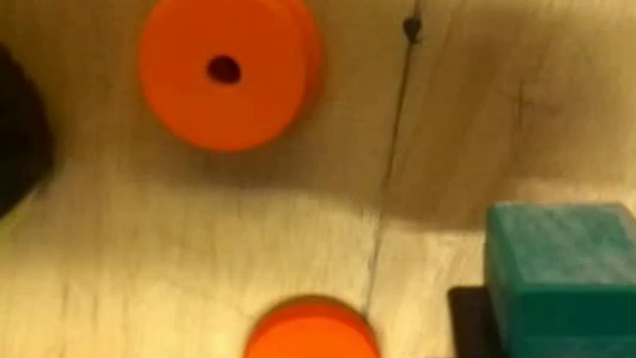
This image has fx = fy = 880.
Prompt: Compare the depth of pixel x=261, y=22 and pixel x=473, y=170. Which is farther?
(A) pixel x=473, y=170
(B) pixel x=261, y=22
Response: A

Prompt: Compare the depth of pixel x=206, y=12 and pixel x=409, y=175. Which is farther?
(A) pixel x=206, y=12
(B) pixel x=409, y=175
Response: B

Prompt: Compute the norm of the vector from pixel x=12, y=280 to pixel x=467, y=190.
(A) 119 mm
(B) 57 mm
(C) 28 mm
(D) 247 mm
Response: A

